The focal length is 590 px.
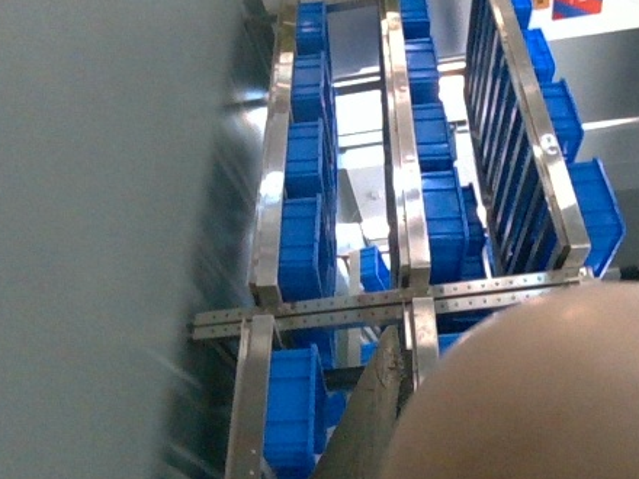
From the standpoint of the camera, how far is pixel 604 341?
86 millimetres

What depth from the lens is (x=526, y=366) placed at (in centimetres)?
8.8

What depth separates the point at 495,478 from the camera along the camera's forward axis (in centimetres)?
7.9

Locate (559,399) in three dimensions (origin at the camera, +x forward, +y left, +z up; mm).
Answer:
(82, -35, -23)

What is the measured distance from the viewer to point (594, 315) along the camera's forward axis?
0.294ft

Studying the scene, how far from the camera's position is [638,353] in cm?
8.3

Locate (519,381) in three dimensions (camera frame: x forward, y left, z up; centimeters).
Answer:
(8.7, -3.0, -2.1)

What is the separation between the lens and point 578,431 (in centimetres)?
7.8

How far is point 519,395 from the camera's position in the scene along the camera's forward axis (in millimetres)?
85

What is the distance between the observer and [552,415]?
81mm

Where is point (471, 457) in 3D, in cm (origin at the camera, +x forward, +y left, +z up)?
(8.2, -2.1, -3.1)

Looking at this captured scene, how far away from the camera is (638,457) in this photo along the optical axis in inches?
2.90
